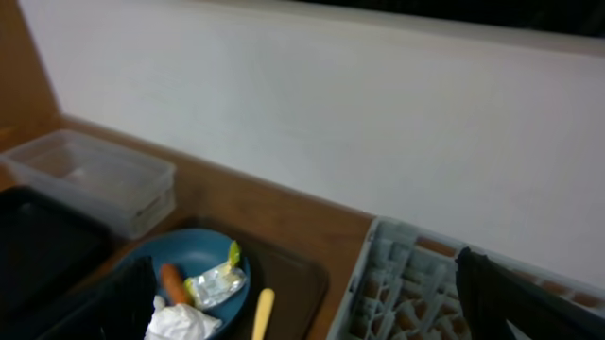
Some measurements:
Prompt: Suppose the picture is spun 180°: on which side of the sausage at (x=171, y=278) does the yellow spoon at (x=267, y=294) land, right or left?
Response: Left

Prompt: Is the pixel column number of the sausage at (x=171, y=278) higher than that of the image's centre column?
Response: No

